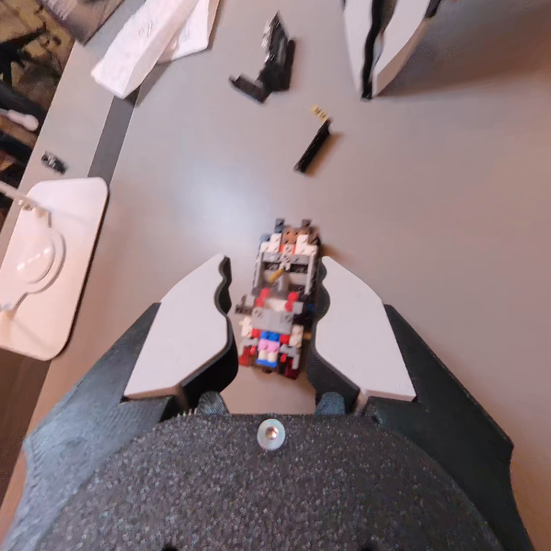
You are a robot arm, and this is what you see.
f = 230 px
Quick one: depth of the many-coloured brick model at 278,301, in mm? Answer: about 190 millimetres
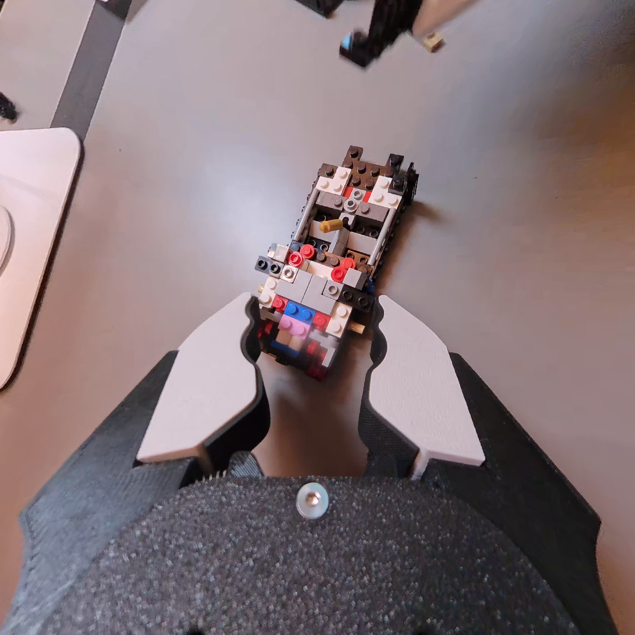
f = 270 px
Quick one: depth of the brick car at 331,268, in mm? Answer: about 138 millimetres
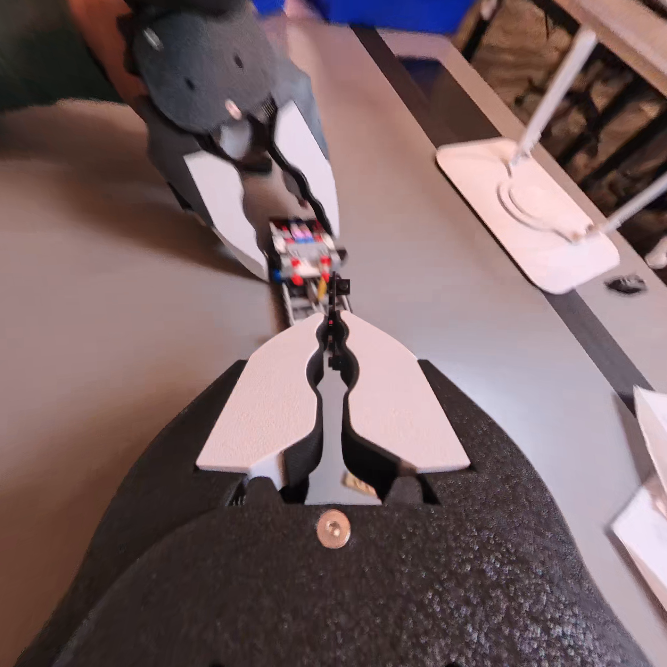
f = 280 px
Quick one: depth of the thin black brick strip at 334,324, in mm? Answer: about 130 millimetres
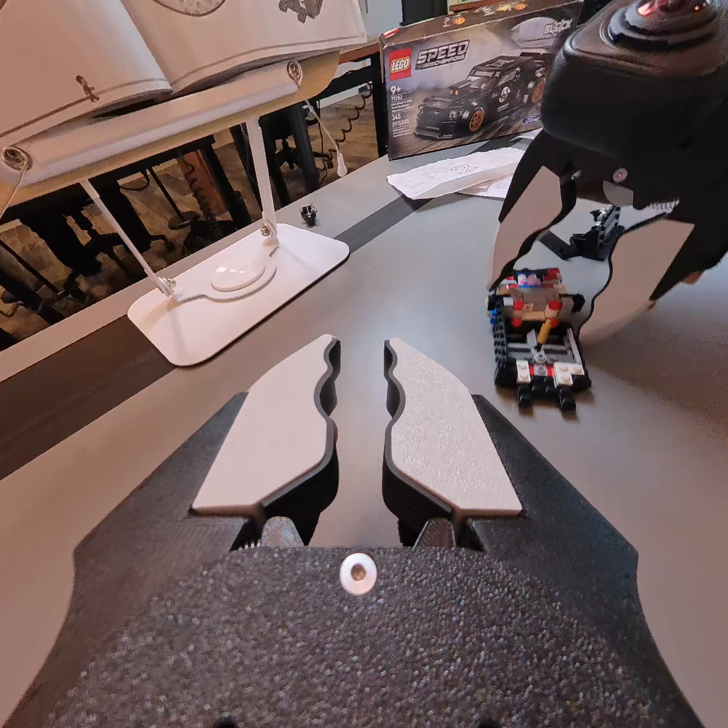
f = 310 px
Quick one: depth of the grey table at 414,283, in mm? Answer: about 301 millimetres
